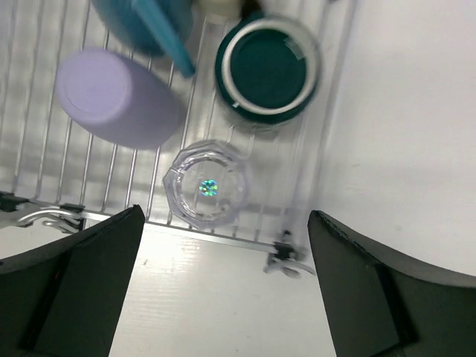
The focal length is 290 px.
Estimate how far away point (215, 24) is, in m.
0.34
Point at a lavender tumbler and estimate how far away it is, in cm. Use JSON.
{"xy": [120, 97], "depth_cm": 19.5}
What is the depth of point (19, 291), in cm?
6.7
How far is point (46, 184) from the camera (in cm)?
34.7
